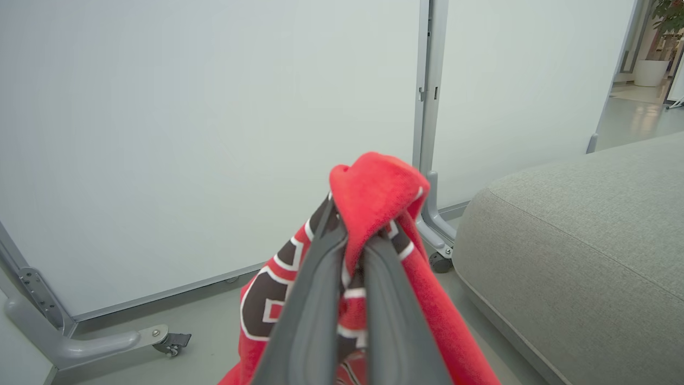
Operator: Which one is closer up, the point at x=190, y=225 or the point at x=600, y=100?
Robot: The point at x=190, y=225, it seems.
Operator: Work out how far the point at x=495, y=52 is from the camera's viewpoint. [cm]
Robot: Looks like 75.6 cm.
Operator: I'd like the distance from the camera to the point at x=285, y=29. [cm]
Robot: 53.6 cm.
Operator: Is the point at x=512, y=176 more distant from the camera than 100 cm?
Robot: no
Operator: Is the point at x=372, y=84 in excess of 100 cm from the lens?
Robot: no
